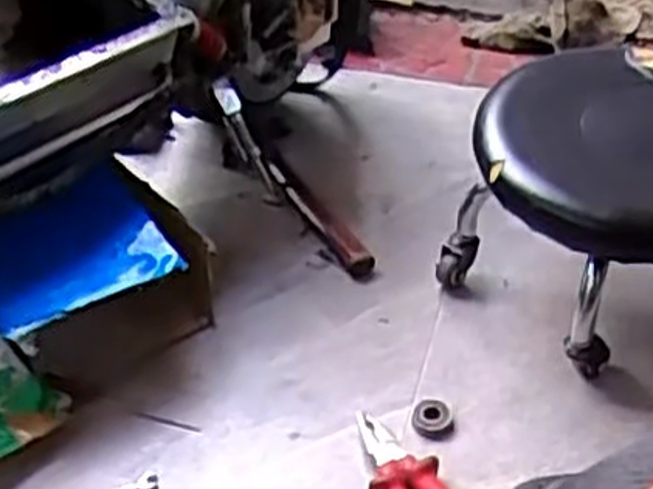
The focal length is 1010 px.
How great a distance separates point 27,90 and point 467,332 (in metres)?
0.479

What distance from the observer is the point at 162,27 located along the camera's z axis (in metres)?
1.062

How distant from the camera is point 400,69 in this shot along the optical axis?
1503 millimetres

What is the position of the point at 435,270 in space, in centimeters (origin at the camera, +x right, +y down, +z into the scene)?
(11.9, 2.9, 109.1)

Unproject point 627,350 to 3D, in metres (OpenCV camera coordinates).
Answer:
(0.317, 0.110, 1.028)

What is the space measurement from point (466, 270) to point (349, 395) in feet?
0.695

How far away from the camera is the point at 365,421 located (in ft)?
3.074

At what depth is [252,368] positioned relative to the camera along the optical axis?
1.024 meters

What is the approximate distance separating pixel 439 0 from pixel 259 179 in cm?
60.5

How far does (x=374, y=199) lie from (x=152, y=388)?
36.3 centimetres

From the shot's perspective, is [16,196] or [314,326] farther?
[314,326]

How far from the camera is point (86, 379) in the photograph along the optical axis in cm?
101.1

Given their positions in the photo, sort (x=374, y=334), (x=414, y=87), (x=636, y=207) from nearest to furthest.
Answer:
(x=636, y=207) → (x=374, y=334) → (x=414, y=87)

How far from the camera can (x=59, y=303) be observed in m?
0.946

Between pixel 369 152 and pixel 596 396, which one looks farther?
pixel 369 152

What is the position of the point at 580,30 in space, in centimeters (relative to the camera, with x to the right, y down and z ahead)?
(38.7, -32.4, 153.1)

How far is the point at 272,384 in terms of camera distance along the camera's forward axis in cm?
100.7

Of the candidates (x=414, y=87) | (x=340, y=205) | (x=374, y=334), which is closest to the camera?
(x=374, y=334)

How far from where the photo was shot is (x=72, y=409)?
38.24 inches

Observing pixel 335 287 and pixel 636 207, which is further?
pixel 335 287

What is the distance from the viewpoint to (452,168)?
1.266m

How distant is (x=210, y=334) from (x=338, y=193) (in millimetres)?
258

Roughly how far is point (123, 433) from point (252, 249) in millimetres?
282
